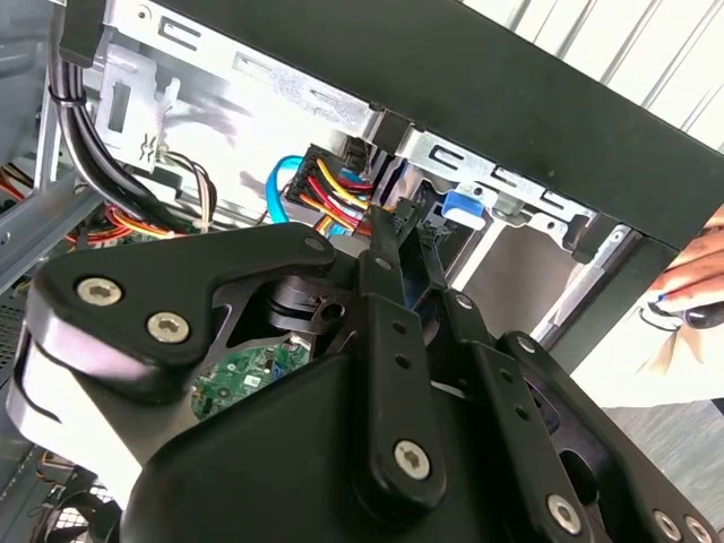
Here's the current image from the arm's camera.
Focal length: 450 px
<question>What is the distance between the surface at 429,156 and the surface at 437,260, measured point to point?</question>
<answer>My estimate is 4 cm.</answer>
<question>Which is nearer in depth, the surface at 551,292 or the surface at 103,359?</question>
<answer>The surface at 103,359, by the look of it.</answer>
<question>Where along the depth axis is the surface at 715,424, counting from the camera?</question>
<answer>It's 182 cm away.</answer>
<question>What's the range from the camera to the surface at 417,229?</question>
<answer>16 cm, roughly.</answer>
